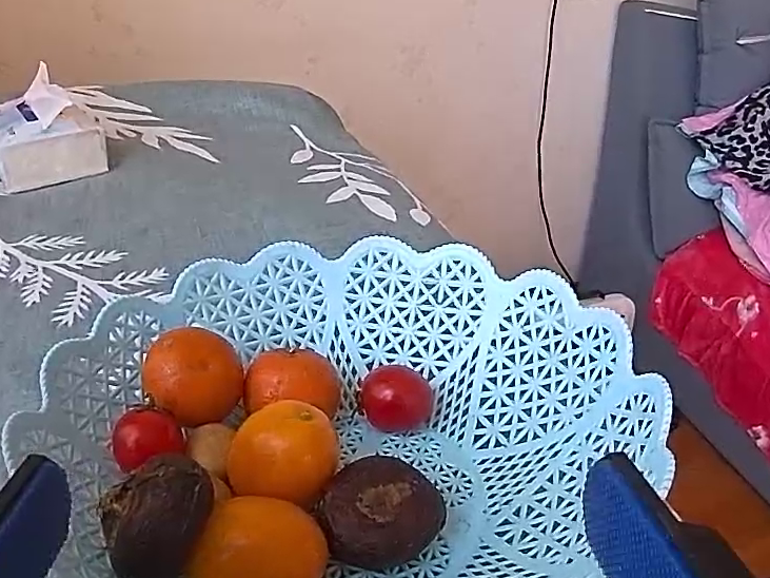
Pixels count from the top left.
What gripper opening do I need for the small red tomato at 394,397? Round it. Spell it out.
Answer: Three centimetres
Which is the more faraway one, the tissue pack at 43,139 or the dark wrinkled fruit at 155,515?
Answer: The tissue pack
How far away does the light blue lattice basket sit from the point where this was shot? Round it. Spell it out.
Answer: Twenty-five centimetres
Please tell me the depth of the small red tomato at 394,397 as seen from the camera. Round it. Spell it out.
Answer: Twenty-five centimetres
